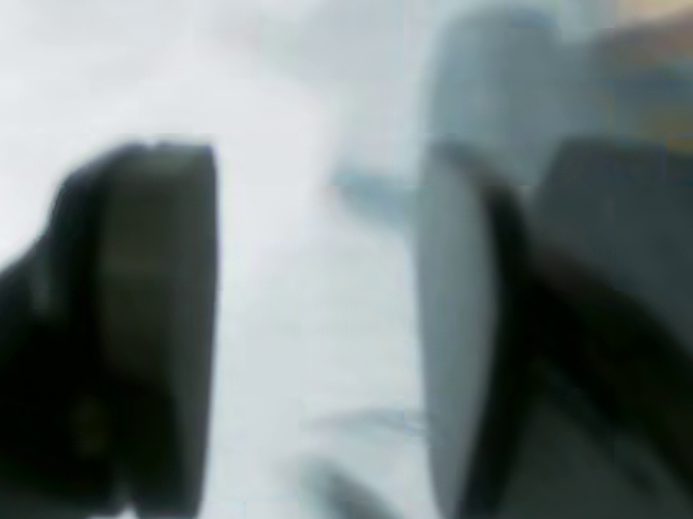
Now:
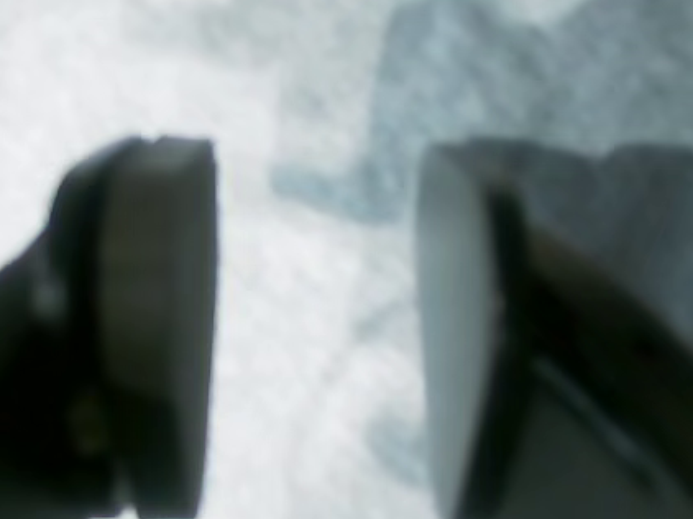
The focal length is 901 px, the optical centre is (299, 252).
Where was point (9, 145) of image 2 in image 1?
out of view
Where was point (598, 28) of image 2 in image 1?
out of view
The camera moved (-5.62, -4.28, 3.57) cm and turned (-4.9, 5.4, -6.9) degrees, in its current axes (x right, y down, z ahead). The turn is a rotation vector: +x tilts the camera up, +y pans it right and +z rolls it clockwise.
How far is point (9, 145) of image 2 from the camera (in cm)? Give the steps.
Same point in image 1: out of view, so can't triangulate
Estimated depth ≈ 22.9 cm
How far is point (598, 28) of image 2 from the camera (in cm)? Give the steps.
Same point in image 1: out of view, so can't triangulate
Estimated depth ≈ 18.3 cm
